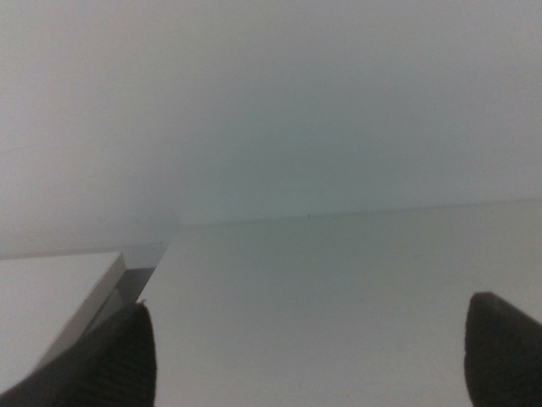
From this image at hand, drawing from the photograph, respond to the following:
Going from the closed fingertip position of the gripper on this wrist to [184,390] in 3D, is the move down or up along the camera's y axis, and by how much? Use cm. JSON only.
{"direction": "down", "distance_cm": 11.3}

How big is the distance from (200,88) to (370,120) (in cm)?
20.4

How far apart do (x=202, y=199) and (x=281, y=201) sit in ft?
0.334

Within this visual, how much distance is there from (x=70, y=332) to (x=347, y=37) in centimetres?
41.7

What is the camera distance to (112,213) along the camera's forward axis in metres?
0.682

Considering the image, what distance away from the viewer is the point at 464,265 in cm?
50.1

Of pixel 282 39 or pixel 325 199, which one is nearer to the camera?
pixel 282 39

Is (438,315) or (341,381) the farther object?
(438,315)

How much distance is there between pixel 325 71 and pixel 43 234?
429 mm

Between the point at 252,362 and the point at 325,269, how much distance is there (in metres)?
0.152

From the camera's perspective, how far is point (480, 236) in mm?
551

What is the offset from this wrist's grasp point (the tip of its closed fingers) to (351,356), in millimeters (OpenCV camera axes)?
(53, 92, 282)

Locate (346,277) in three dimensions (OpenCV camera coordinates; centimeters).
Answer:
(7.6, 7.5, 51.1)

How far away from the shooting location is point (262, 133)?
619 mm

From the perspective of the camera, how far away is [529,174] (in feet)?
2.007

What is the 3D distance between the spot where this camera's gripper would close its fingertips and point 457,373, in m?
0.296

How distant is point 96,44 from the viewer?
0.594 m

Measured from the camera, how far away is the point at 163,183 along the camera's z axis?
0.658m

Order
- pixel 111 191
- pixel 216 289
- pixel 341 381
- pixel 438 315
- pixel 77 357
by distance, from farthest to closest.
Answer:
pixel 111 191 → pixel 216 289 → pixel 438 315 → pixel 341 381 → pixel 77 357

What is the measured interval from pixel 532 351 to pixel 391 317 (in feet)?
1.202

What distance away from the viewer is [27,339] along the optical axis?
480mm

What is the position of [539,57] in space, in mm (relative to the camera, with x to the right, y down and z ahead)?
(298, -163, 556)

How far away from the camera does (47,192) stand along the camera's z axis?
67.5cm

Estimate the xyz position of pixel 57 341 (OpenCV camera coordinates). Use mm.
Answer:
(-192, 125, 474)

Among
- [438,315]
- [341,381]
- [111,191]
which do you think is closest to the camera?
[341,381]

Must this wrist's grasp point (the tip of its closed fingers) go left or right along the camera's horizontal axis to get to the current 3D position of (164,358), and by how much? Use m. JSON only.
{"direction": "left", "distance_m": 0.099}
